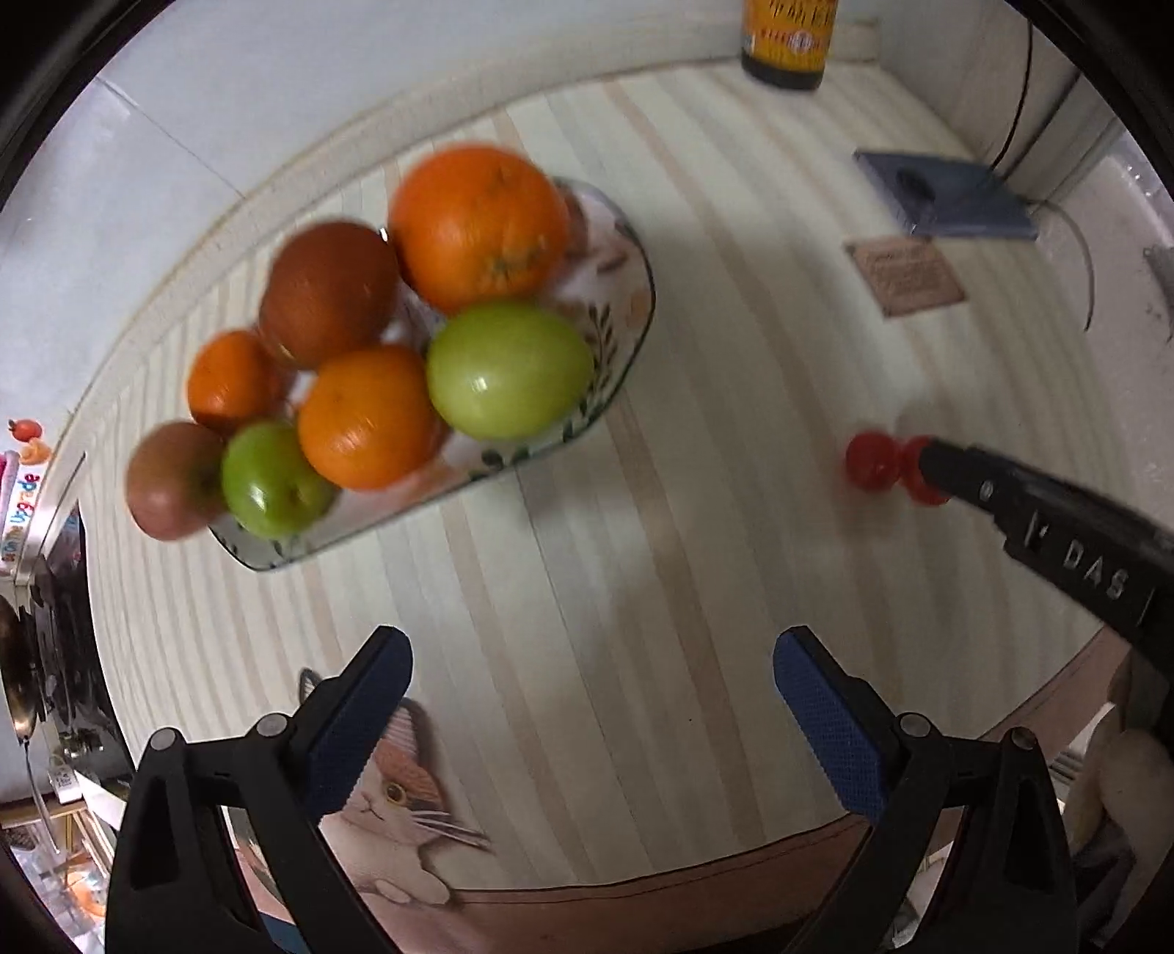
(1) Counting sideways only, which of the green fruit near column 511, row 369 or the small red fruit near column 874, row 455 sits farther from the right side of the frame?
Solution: the green fruit
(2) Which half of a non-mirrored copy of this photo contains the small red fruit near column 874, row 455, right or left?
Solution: right
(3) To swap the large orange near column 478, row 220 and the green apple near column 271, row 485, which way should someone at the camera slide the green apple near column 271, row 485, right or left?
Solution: right
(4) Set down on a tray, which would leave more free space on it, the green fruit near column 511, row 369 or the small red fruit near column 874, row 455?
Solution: the small red fruit
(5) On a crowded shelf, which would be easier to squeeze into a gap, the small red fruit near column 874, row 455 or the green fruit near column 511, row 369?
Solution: the small red fruit
